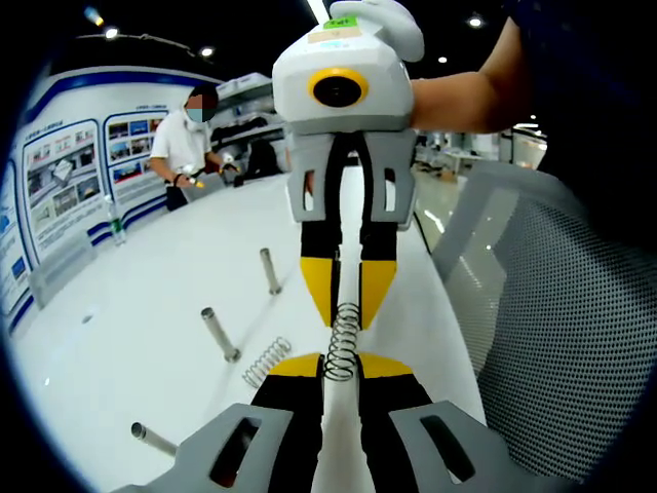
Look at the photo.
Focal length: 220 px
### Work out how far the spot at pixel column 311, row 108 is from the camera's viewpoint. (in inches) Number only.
3.7

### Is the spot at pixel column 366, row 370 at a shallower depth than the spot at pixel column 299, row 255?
Yes

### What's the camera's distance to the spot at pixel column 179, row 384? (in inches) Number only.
5.3

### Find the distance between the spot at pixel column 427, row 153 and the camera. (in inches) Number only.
186.9

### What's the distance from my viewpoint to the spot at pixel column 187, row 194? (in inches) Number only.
44.4

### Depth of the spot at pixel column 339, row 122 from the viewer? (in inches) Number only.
4.3

